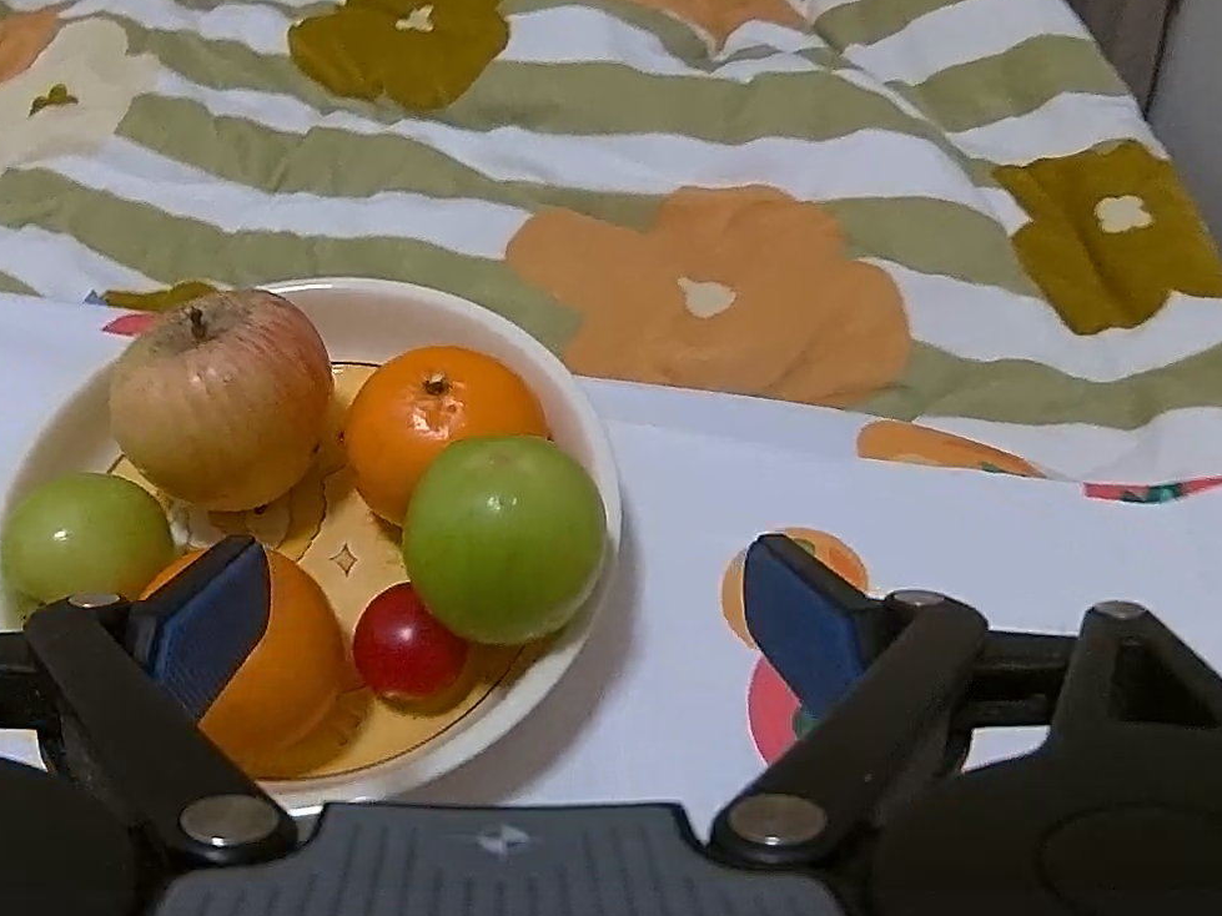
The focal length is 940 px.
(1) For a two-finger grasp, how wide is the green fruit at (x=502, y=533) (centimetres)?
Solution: 5.1 centimetres
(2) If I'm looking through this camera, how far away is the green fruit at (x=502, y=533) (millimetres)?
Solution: 220 millimetres
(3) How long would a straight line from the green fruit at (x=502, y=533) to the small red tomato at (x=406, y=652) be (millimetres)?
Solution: 49 millimetres
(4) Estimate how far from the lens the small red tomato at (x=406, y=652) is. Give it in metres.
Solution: 0.239 metres
